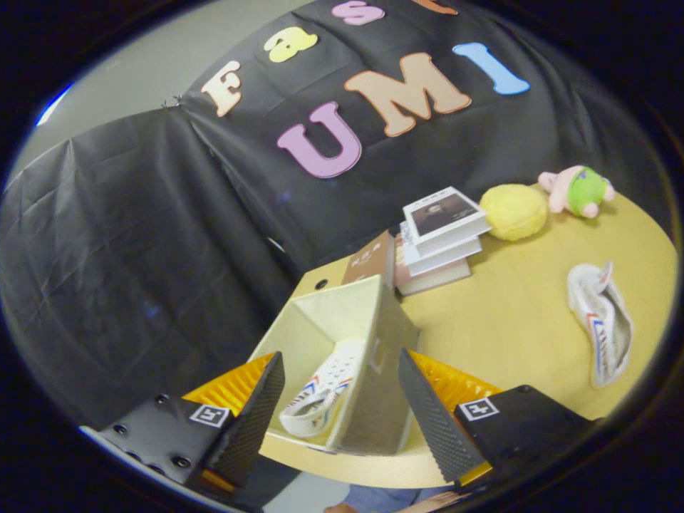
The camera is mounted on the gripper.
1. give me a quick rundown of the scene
A two-jaw gripper is over a light wood-look table, facing an open box with a white shoe in it. Another white shoe, a stack of books and a couple of soft toys sit around the table. Behind it is a black cloth backdrop with colored letters stuck on.
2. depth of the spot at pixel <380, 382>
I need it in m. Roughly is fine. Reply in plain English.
Depth: 0.22 m.
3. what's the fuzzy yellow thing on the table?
a round plush toy
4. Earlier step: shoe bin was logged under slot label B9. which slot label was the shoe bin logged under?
B9
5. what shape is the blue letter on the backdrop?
It's a capital I, a straight bar with serifs at both ends.
